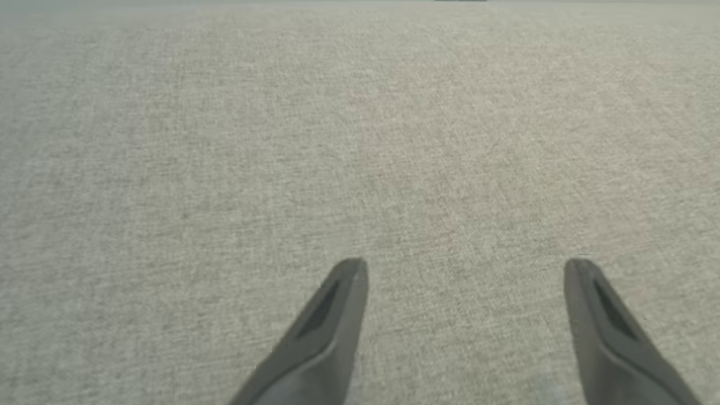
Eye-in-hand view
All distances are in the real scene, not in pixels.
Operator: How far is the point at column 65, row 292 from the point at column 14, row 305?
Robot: 0.5 inches
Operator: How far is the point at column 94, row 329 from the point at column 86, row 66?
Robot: 5.8 inches
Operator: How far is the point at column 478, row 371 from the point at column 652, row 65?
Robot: 8.5 inches
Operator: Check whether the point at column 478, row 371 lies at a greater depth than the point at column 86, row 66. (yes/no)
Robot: No
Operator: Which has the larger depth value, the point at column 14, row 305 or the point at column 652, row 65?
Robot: The point at column 652, row 65
